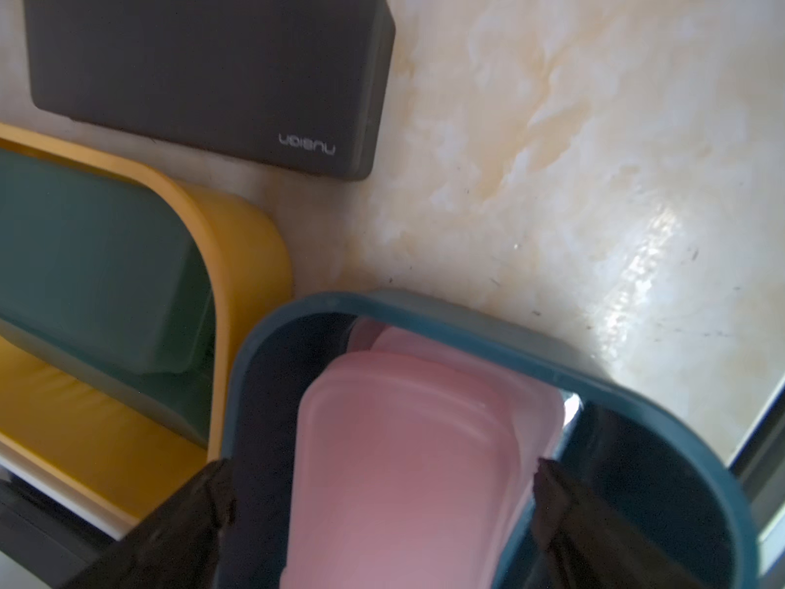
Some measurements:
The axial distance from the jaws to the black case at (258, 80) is 0.10 m.
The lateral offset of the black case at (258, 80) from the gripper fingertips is 0.05 m left.
